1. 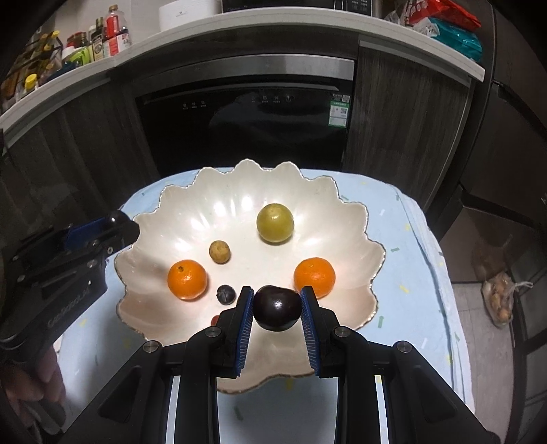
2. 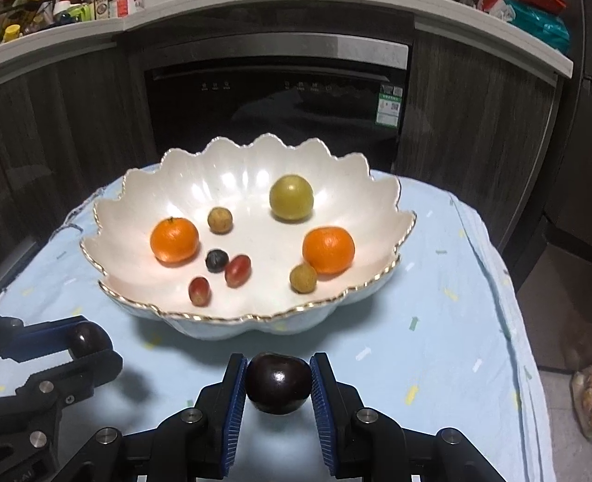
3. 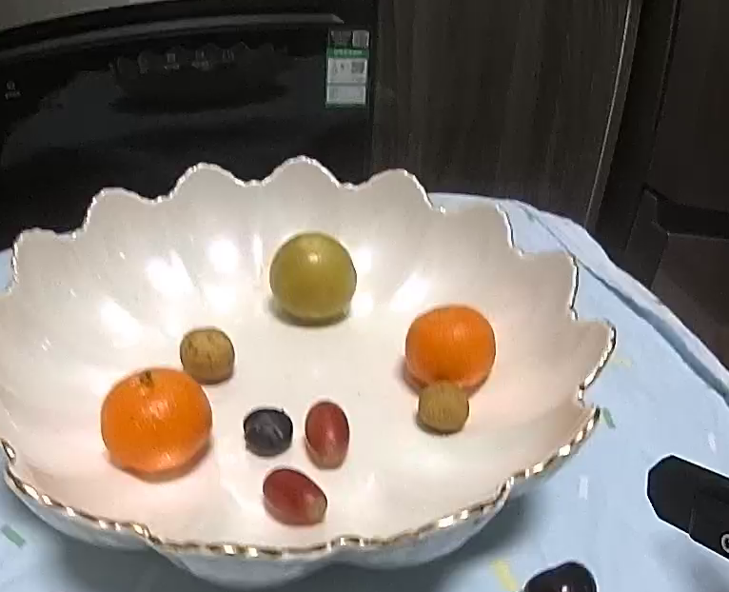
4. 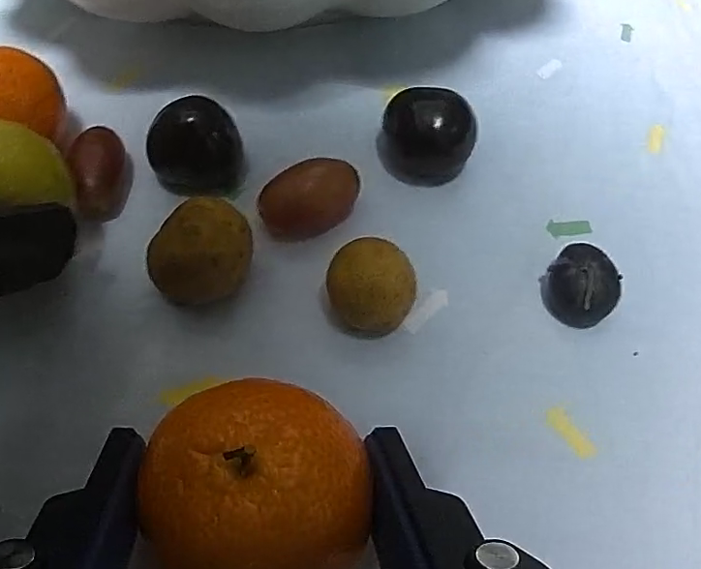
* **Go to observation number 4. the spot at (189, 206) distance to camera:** 14.2cm.
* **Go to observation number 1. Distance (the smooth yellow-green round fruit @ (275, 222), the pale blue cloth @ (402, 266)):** 17.9cm.
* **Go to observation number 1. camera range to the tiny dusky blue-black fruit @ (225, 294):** 21.2cm.
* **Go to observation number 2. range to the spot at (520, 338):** 18.9cm.
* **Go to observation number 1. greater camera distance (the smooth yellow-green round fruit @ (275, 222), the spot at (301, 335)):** The smooth yellow-green round fruit @ (275, 222).
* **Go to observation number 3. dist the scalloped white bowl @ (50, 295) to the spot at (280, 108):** 37.6cm.
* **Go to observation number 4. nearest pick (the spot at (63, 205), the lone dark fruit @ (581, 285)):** The spot at (63, 205).
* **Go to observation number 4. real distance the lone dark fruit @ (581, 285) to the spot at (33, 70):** 16.6cm.
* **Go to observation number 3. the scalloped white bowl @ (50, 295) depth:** 26.6cm.
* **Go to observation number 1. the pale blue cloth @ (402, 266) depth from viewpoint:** 24.3cm.
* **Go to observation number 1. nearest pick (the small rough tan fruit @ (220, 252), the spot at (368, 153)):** The small rough tan fruit @ (220, 252).
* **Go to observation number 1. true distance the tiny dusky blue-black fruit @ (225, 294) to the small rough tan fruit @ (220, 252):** 5.2cm.
